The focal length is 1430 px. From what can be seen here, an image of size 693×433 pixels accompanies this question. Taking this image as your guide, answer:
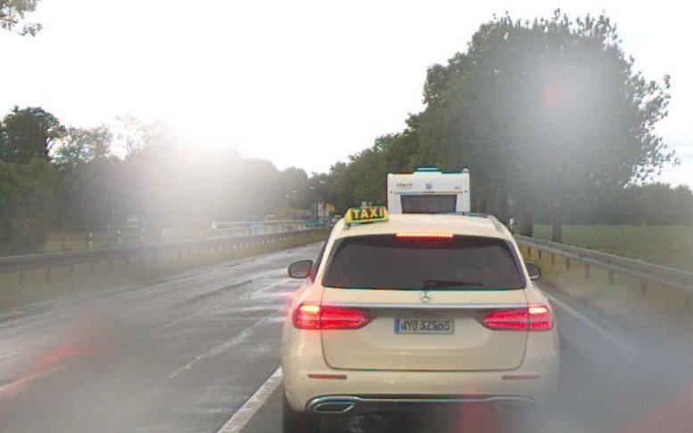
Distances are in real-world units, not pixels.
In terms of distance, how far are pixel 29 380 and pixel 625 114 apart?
188 feet

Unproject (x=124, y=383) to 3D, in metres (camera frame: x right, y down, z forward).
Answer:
(-2.00, 1.45, 13.32)

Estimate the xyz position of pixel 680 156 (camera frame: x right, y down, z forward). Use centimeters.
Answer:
(1623, -277, 6866)

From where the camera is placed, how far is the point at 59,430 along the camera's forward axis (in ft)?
34.0

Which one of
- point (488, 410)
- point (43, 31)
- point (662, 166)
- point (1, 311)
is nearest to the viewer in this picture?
point (488, 410)

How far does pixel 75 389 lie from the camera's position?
42.3 ft

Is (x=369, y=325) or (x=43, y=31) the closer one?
(x=369, y=325)

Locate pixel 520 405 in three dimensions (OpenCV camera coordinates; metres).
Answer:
(1.05, 1.09, 8.61)

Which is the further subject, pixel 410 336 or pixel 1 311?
pixel 1 311

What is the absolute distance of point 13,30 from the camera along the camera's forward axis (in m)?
36.1

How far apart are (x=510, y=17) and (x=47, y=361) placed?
57043 millimetres

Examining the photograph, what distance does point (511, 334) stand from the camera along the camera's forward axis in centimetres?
869

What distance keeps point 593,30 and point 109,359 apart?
2329 inches

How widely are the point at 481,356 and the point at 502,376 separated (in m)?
0.18

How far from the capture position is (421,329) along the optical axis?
8.69m

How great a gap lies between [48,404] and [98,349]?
4841 millimetres

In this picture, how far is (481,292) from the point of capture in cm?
869

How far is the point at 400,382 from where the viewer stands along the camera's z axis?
854cm

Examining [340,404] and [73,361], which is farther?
[73,361]

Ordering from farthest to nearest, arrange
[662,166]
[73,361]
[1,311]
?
[662,166] → [1,311] → [73,361]

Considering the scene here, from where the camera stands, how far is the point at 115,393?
12.4 metres

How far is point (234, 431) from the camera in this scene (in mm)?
10138

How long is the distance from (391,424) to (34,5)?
26.0 metres
